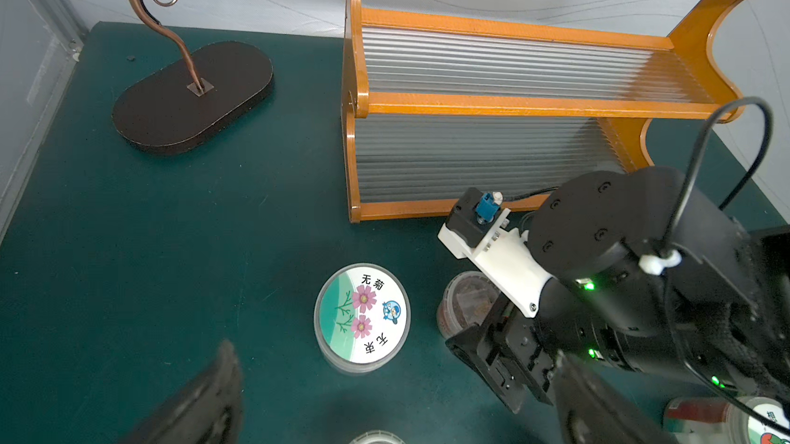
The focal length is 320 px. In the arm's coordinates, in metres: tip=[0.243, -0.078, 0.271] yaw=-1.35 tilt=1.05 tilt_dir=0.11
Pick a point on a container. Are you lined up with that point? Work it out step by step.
Container: pixel (465, 303)
Spot straight below the gripper: (349, 396)
Error right in the picture ≈ 0.109 m
Error up in the picture ≈ 0.077 m
Picture right, in the arm's axes = (cos(yaw), sin(yaw)) = (cos(-1.35), sin(-1.35)) = (0.219, -0.976)
Picture up, in the arm's axes = (-sin(yaw), cos(yaw)) = (0.976, 0.219)
Move = error right * picture right + error up * picture up = 0.109 * (0.219, -0.976) + 0.077 * (0.976, 0.219) = (0.099, -0.090) m
New position = tip + move = (0.243, -0.078) + (0.099, -0.090) = (0.342, -0.168) m
Distance to move = sqrt(0.099^2 + (-0.090)^2) = 0.134 m
Lined up (within 0.02 m)? 0.134 >= 0.02, so no
